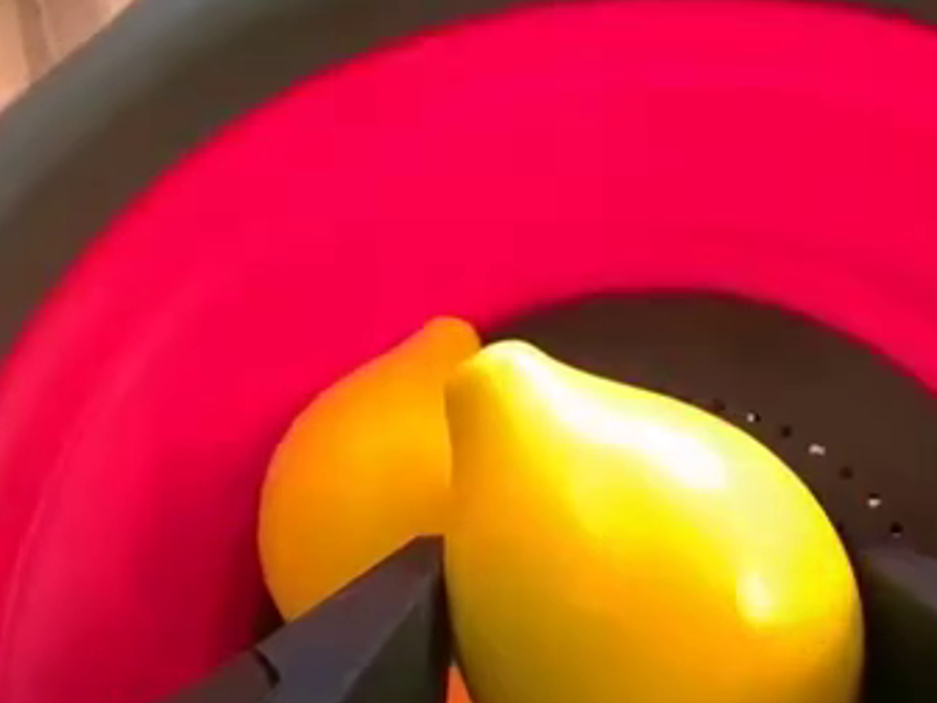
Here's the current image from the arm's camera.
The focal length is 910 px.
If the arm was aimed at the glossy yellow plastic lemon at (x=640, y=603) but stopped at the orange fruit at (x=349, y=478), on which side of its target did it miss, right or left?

left

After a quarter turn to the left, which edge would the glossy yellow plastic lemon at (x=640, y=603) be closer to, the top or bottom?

top

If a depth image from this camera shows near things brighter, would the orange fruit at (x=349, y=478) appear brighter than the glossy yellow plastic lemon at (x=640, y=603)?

no

